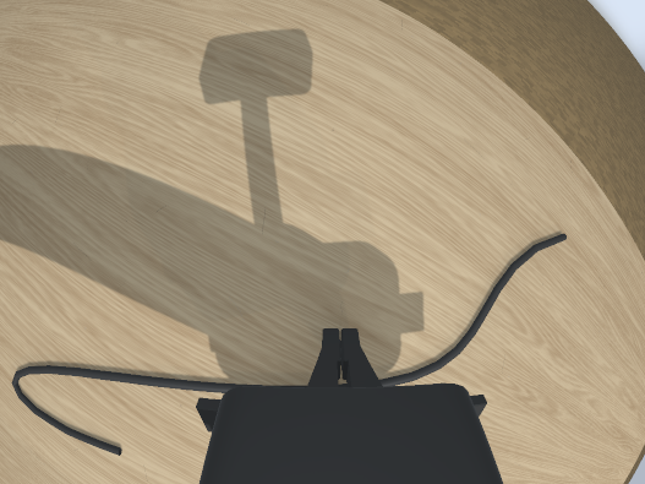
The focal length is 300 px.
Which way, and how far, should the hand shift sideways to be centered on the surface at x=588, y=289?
From here, 22.7 centimeters to the right.
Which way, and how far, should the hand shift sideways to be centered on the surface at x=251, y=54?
From here, 5.4 centimeters to the left.
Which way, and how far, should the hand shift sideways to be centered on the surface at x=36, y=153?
From here, 21.6 centimeters to the left.
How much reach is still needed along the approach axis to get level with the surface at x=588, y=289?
Still 4.2 centimeters.
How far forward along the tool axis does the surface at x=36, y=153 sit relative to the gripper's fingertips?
About 3.9 centimeters.
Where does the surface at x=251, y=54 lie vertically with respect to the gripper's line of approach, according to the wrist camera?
Just 15.8 centimeters up.
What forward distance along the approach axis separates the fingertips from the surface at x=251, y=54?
Something like 8.3 centimeters.
